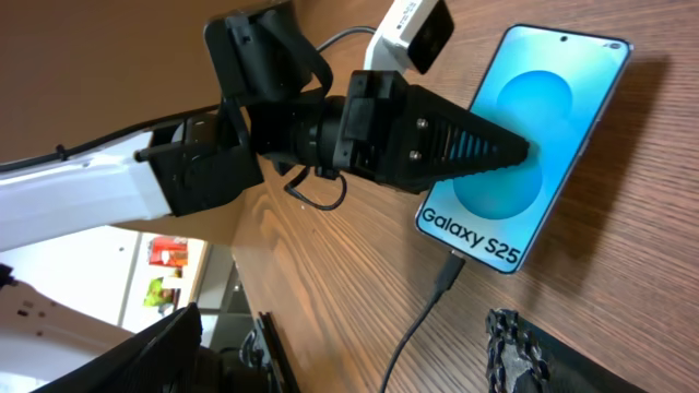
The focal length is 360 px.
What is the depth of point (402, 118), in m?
0.219
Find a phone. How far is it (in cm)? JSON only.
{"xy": [557, 67], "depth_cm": 20.1}
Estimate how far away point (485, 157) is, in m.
0.209
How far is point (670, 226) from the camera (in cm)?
17.3
